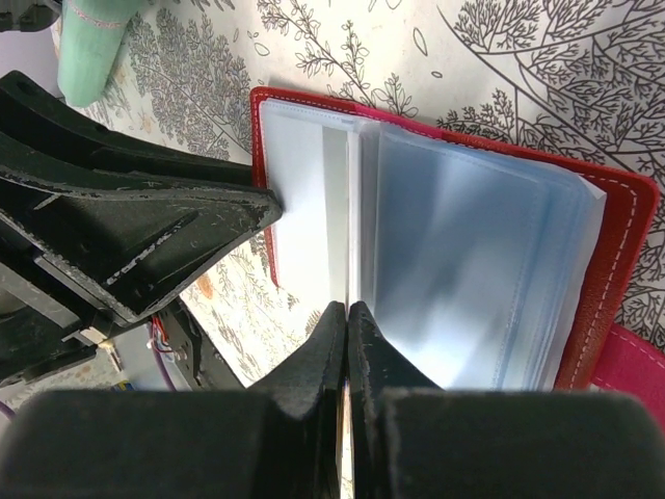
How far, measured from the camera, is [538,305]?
0.402 ft

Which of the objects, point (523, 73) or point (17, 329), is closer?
point (523, 73)

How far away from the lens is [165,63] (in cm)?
27.4

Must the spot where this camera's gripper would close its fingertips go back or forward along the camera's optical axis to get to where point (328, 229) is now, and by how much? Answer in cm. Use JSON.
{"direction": "forward", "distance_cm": 3.9}

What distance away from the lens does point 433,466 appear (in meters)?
0.03

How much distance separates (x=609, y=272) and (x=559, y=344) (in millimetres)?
26

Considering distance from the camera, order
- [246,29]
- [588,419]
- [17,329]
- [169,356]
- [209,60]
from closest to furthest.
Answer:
[588,419], [246,29], [209,60], [17,329], [169,356]

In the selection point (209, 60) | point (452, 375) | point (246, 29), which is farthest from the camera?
point (209, 60)

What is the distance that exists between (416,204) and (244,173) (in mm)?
99

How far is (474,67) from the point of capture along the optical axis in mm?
125

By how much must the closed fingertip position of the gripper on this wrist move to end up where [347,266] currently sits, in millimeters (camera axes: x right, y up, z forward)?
(1, 13, 36)

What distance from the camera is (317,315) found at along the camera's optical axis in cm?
23.8

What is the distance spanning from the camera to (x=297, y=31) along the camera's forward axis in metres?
0.17

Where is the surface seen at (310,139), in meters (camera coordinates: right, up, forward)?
(-0.008, 0.043, 0.177)

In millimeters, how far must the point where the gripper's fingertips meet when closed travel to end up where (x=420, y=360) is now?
44

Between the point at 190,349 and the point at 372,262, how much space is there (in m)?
0.29

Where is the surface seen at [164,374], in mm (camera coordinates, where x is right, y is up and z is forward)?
(-198, -148, 536)

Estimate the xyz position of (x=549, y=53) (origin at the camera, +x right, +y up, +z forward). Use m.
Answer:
(0.053, 0.048, 0.108)

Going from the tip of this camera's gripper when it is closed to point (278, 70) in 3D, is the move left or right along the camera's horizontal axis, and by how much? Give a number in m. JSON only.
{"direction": "left", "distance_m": 0.028}

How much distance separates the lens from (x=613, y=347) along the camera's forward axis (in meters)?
0.12

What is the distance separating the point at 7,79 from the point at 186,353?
0.29 meters

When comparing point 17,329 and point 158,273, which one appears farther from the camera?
point 17,329

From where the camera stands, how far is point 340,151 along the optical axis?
167 millimetres

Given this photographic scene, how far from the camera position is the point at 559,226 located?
0.11 metres

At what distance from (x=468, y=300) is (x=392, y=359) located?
0.199 ft

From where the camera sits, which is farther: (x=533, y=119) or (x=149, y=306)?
(x=149, y=306)

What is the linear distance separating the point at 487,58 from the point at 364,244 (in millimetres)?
76
